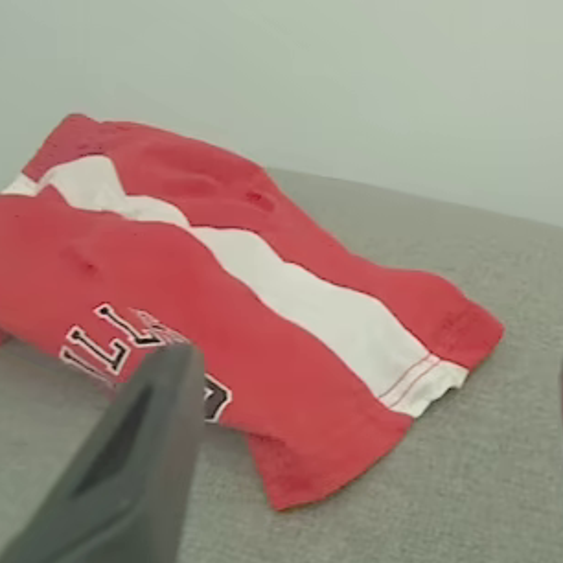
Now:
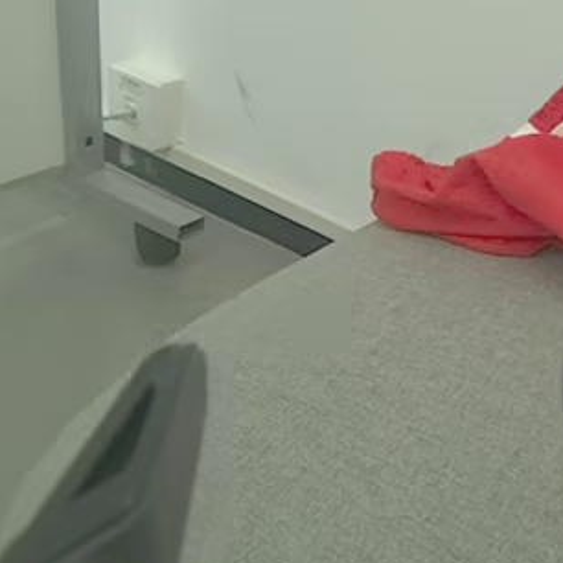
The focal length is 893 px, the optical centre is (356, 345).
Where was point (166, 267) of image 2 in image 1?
out of view
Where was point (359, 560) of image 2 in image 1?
out of view
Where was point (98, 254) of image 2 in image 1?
out of view
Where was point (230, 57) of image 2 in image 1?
out of view
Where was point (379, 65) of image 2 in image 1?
out of view
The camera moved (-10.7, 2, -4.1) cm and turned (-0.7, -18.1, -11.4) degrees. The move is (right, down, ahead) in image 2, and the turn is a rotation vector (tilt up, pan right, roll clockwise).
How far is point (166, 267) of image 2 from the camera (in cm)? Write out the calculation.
In image 1: out of view, so can't triangulate
Depth by eye: about 104.9 cm
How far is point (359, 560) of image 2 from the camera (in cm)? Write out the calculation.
In image 1: out of view, so can't triangulate
Depth by eye: about 28.2 cm
